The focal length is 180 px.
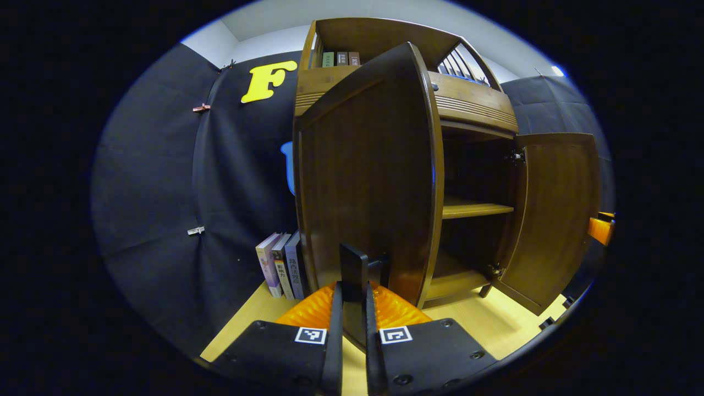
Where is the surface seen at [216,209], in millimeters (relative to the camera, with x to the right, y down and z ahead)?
(-698, 49, 724)

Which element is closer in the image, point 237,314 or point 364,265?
point 364,265

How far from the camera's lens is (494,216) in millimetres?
427

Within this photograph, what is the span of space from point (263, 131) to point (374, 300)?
87.0 centimetres

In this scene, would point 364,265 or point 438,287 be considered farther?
point 438,287

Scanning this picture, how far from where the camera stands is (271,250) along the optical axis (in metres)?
0.532

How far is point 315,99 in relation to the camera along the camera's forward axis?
0.292 m

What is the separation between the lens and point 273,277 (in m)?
0.520

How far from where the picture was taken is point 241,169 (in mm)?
726

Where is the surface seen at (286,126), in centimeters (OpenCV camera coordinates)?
(-29.7, -39.4, 71.1)

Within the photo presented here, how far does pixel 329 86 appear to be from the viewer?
288 mm

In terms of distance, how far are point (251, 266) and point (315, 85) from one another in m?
1.006

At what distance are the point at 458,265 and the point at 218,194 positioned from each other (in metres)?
1.160

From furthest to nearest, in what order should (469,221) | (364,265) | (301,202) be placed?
(469,221) → (301,202) → (364,265)

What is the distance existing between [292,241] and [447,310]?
59.2 centimetres

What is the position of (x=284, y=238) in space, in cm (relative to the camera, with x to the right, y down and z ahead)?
(-23.8, 15.0, 58.9)

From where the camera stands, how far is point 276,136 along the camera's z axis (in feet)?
2.353

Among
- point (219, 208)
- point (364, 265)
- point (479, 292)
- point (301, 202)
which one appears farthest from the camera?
point (219, 208)

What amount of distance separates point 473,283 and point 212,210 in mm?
1200

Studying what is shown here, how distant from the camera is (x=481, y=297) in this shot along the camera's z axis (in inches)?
16.45

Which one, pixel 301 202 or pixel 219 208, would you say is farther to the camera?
pixel 219 208

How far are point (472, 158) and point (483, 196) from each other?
0.568 ft

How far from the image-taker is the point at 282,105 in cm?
68.7
